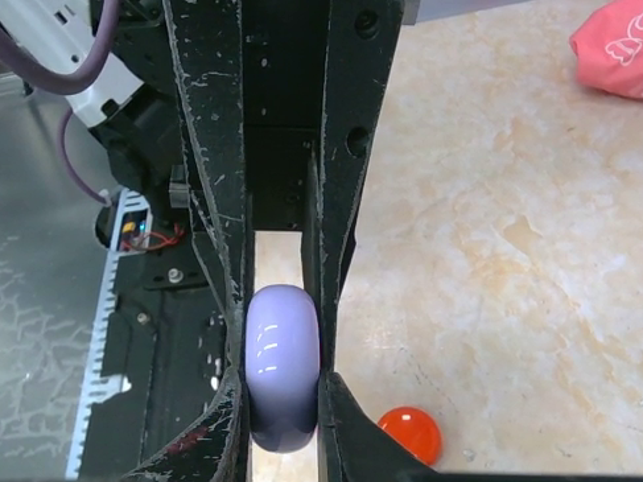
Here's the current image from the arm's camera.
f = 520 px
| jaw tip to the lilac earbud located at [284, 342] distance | 2 centimeters. |
